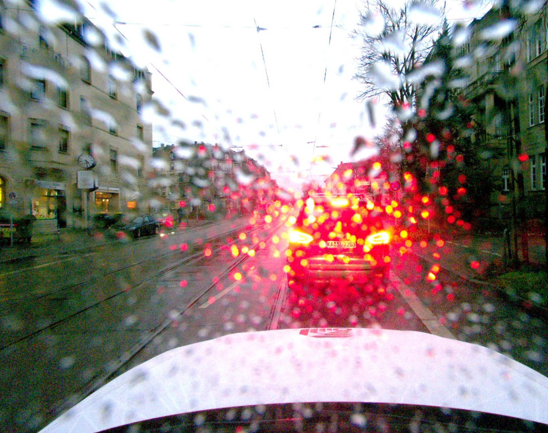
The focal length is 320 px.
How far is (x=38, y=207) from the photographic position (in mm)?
23954

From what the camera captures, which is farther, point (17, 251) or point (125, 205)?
point (125, 205)

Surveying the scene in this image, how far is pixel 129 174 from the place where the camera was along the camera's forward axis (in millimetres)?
35312

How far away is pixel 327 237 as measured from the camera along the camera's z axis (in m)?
5.20

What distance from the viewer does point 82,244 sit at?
18789mm

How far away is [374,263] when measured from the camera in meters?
5.05

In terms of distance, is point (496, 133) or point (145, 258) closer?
point (145, 258)

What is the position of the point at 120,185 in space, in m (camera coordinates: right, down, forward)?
(-14.36, -3.06, 33.80)

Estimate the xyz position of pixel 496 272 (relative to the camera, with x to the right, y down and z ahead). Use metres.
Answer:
(4.76, 1.20, 6.30)

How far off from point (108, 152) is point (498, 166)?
32250 mm

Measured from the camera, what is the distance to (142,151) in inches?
1505

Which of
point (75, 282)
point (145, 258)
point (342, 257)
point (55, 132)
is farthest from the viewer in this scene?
point (55, 132)

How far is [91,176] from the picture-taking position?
21.8 m

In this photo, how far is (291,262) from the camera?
5.37 meters

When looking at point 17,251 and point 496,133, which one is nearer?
point 17,251

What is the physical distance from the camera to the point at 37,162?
2318 cm

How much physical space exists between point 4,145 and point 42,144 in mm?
1966

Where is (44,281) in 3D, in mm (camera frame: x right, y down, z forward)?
(-5205, 1474, 8480)

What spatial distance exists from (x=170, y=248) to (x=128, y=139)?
2519 cm

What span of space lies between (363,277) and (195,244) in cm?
1094

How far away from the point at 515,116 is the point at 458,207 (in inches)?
423

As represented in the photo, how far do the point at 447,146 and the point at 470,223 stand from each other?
5.25 metres

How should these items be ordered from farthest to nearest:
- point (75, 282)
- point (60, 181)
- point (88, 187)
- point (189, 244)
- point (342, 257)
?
point (60, 181), point (88, 187), point (189, 244), point (75, 282), point (342, 257)
